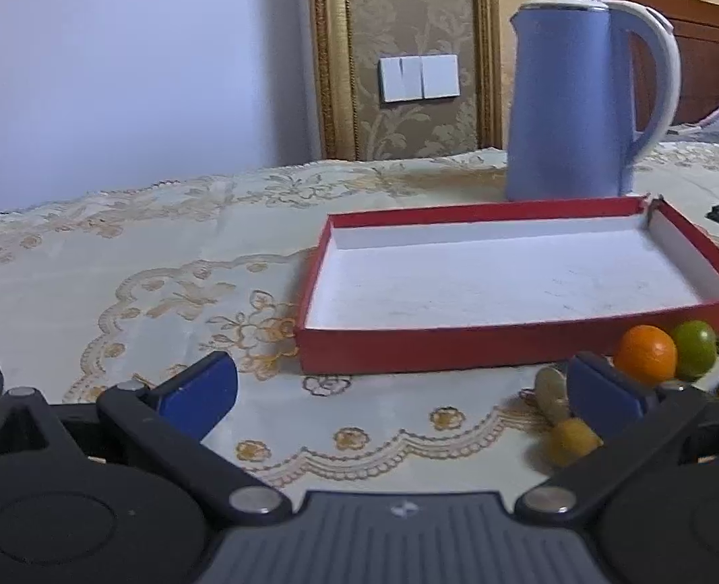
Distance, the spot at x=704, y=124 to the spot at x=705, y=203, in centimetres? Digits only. 90.4
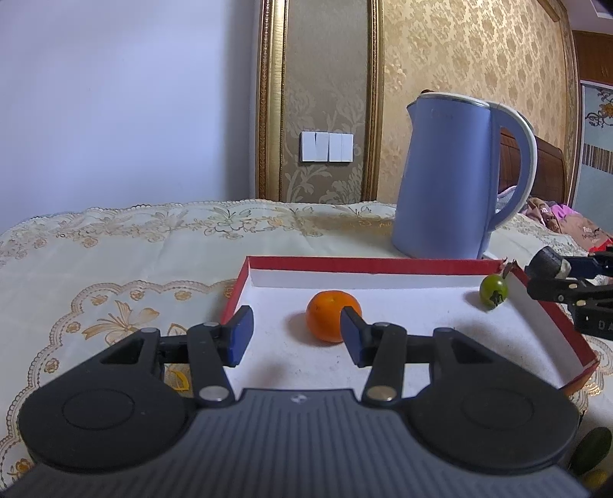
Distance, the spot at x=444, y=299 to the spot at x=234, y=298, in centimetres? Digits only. 21.4
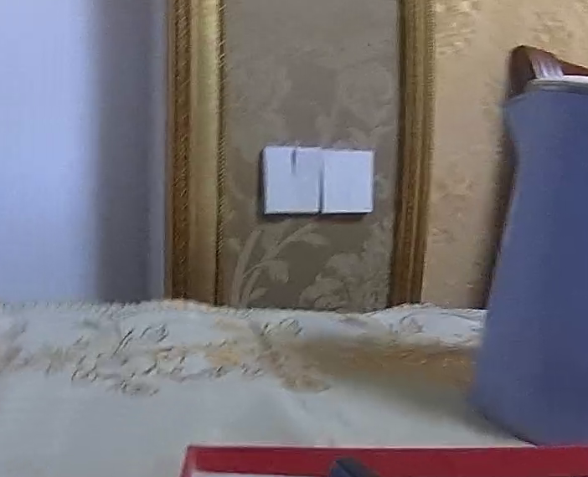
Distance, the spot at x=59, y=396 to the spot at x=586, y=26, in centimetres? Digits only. 125.7
